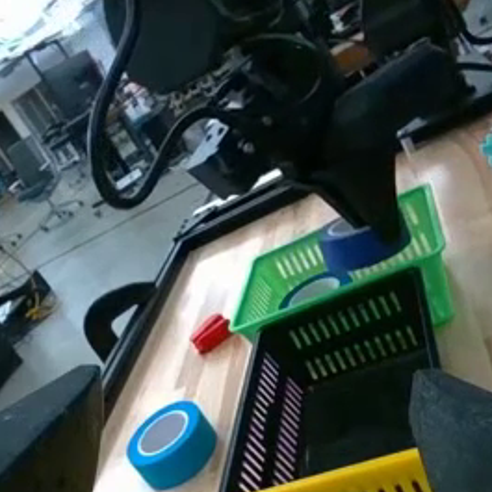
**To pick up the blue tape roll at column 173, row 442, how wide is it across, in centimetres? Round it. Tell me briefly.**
About 6 centimetres across.

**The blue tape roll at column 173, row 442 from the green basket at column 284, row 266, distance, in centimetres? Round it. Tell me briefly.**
Looks like 18 centimetres.

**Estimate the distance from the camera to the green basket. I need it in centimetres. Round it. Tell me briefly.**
About 50 centimetres.

